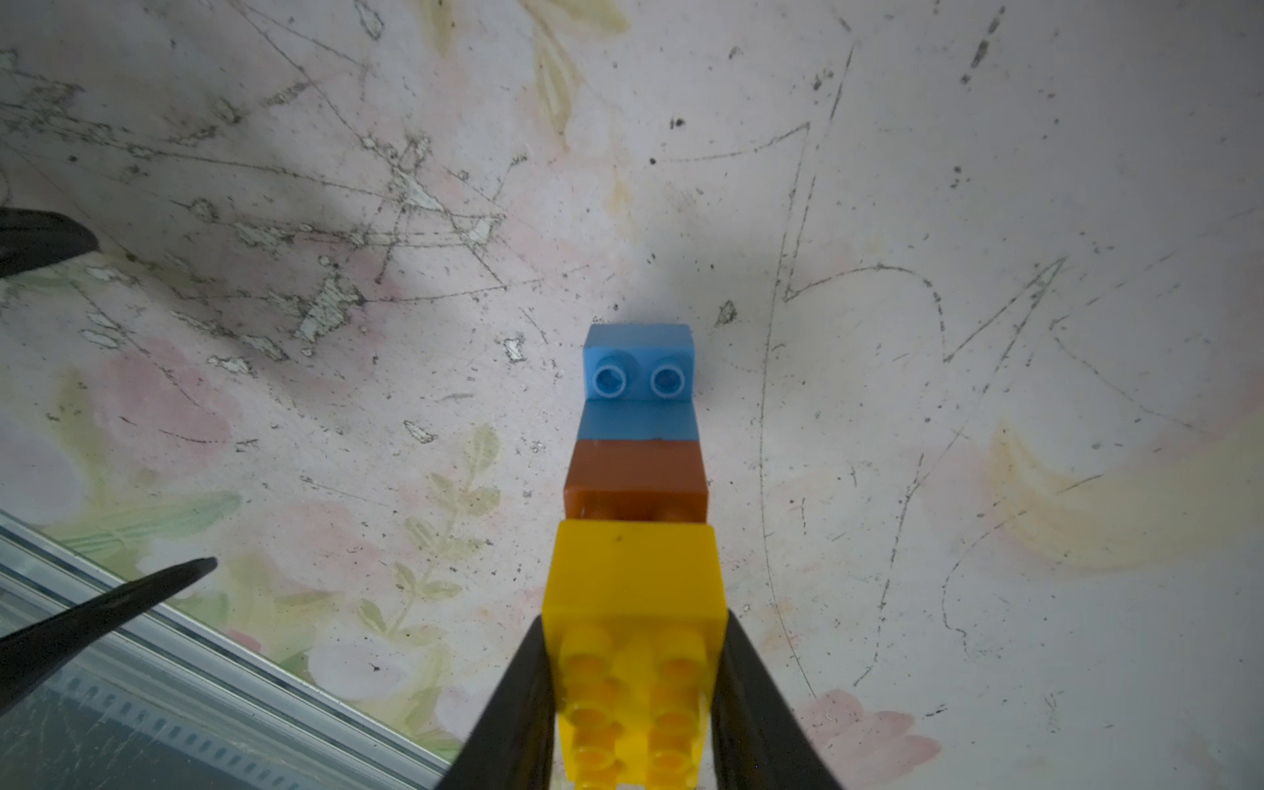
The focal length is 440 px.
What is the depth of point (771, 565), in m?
0.229
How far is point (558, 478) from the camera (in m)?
0.213
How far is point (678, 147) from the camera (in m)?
0.154
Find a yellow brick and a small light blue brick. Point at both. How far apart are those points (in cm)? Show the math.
Yellow brick: at (634, 596), depth ≈ 7.8 cm
Small light blue brick: at (638, 357), depth ≈ 12.3 cm
Difference across the image ≈ 4.2 cm
Depth difference = 12.3 - 7.8 = 4.5 cm
Total distance = sqrt(difference across the image^2 + depth difference^2) = sqrt(4.2^2 + 4.5^2) = 6.2 cm
